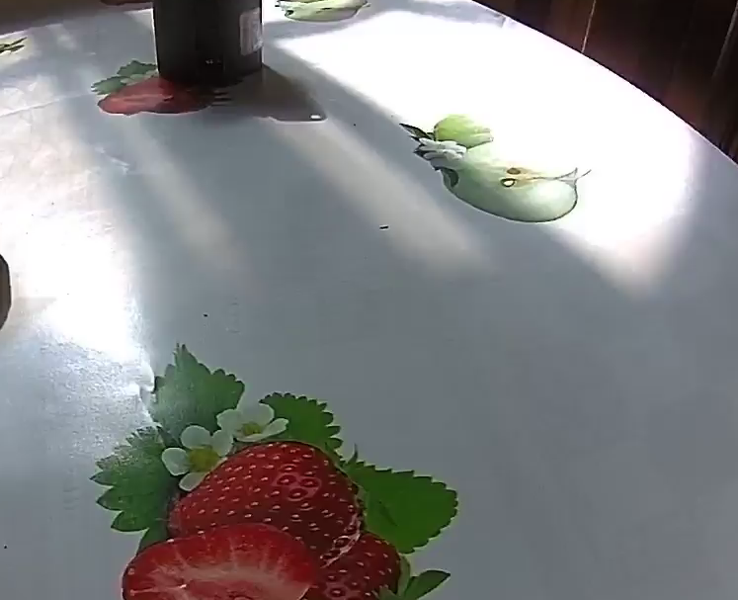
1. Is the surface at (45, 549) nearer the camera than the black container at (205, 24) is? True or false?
True.
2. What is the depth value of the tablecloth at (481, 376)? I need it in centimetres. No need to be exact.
16
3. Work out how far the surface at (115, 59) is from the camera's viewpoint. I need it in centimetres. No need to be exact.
33
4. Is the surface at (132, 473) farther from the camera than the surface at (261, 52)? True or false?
False.
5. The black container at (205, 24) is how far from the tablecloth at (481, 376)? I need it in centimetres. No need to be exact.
23
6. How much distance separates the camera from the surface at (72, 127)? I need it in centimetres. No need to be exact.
26
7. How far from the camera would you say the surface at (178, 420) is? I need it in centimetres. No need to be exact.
14
